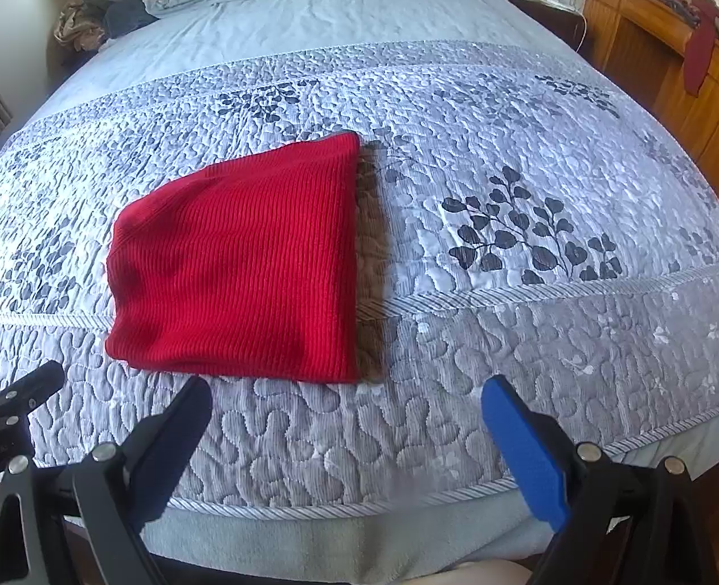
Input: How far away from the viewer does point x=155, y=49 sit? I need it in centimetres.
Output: 74.7 centimetres
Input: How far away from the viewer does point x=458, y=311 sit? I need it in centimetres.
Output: 27.9 centimetres
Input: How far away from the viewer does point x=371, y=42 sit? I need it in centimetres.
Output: 63.4 centimetres
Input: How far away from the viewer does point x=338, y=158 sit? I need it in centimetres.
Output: 33.8 centimetres
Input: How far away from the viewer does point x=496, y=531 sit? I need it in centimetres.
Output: 19.6 centimetres
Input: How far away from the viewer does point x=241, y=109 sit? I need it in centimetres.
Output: 50.9 centimetres
